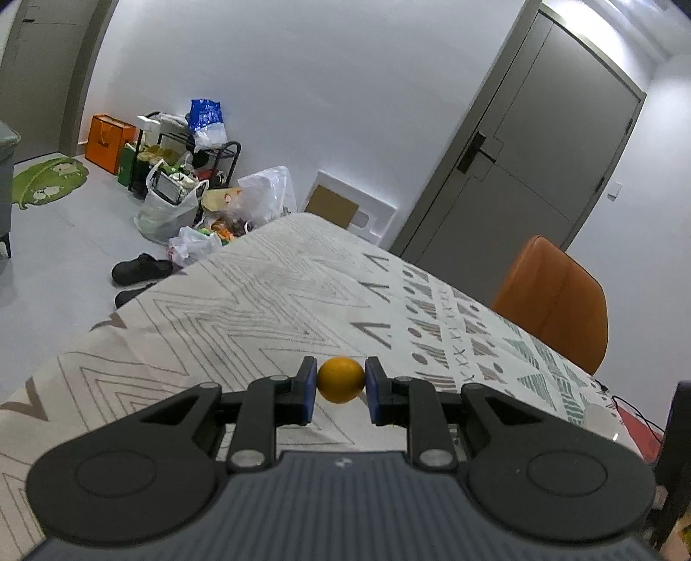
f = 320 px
Point (126, 98) is at a depth of 155 centimetres.
As the crow flies, point (126, 98) to point (413, 387) is 250 centimetres.
The direct distance between point (430, 204) and point (408, 102) works out to 54 centimetres.
Measured in 3D, the distance from point (175, 407) to point (73, 242) is 162 centimetres.
The camera is separated from point (430, 204) by 159 centimetres.
